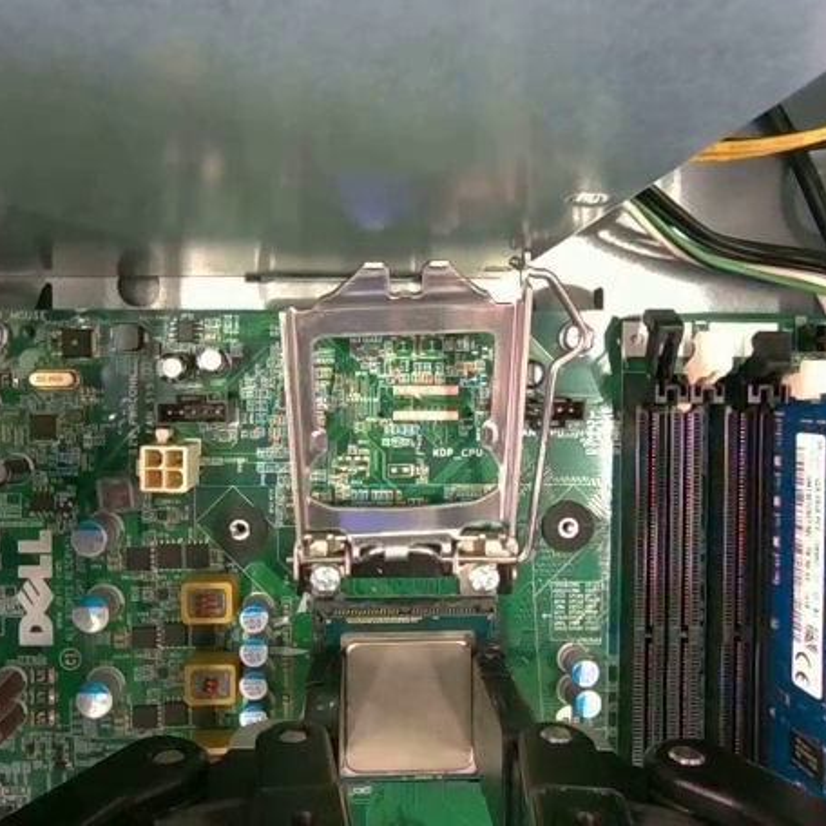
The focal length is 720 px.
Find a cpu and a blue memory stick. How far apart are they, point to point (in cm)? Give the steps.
Cpu: pixel (408, 705), depth ≈ 15.6 cm
Blue memory stick: pixel (812, 573), depth ≈ 14.5 cm
Offset across the image ≈ 8.8 cm
Depth offset = 15.6 − 14.5 = 1.1 cm
Total distance = √(offset across the image² + depth offset²) = √(8.8² + 1.1²) = 8.9 cm
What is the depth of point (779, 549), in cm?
15.6
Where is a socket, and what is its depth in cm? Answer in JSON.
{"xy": [406, 613], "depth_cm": 16.0}
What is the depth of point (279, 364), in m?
0.162
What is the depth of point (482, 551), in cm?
16.2
